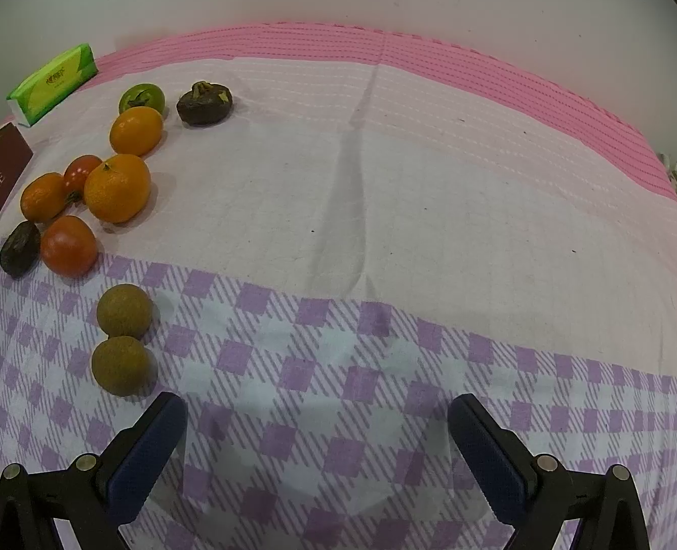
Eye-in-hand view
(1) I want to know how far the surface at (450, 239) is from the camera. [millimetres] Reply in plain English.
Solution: Somewhere near 148 millimeters.
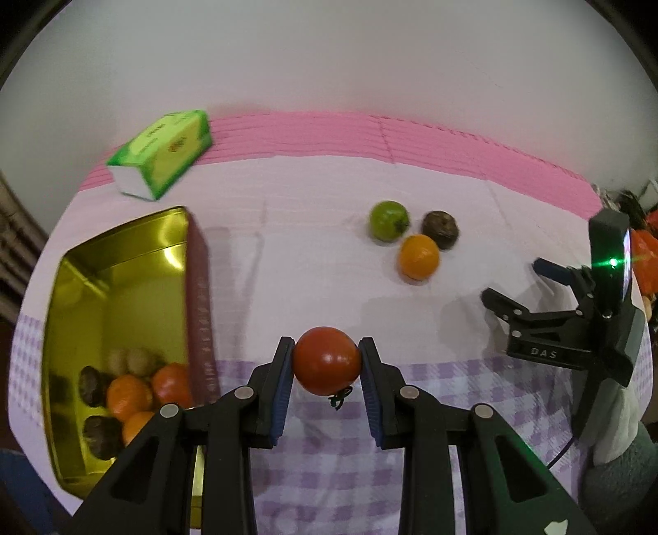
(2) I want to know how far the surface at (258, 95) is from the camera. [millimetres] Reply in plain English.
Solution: Somewhere near 334 millimeters.
